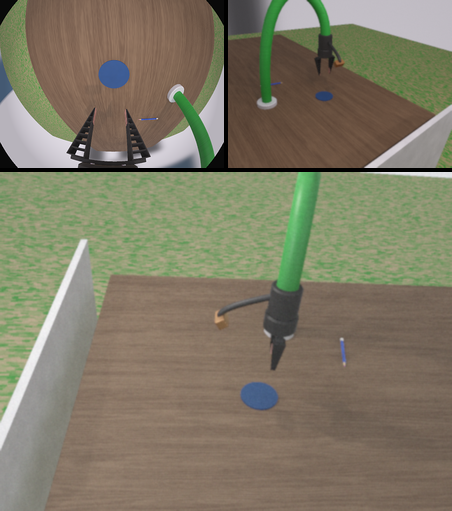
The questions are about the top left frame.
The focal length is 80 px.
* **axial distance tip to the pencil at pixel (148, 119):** 115 millimeters.
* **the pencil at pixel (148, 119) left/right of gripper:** Right.
